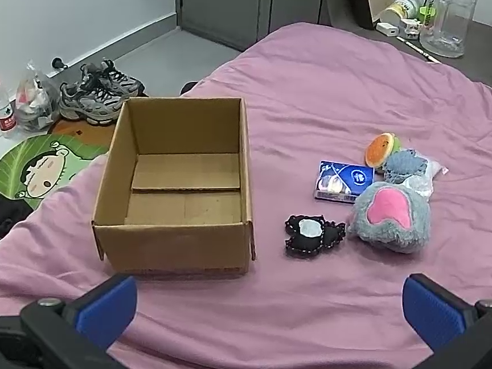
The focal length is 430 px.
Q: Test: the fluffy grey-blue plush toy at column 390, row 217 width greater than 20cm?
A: nope
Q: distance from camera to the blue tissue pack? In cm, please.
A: 51.3cm
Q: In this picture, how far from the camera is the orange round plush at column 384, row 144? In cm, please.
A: 55.1cm
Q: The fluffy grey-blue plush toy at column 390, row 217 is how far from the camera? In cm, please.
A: 41.9cm
